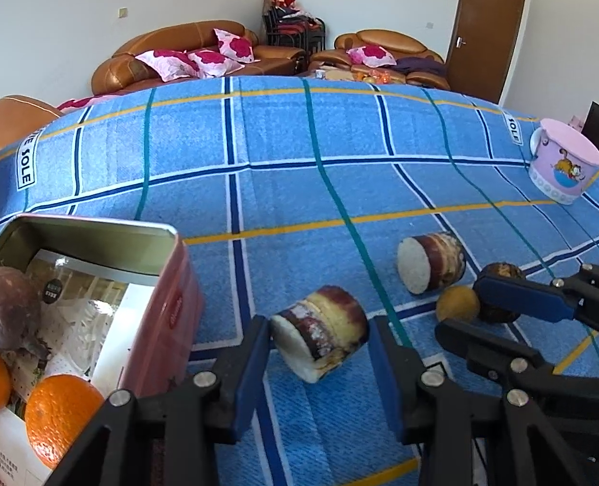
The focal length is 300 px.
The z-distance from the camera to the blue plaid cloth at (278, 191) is 0.23 m.
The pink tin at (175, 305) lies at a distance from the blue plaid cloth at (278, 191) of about 0.14 m.
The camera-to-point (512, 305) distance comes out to 0.12 m.
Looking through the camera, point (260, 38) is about 3.19 m away.
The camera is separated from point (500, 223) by 0.22 m.
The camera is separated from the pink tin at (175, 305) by 0.11 m.
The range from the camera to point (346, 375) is 0.13 m.
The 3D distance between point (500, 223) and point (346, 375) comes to 0.20 m.
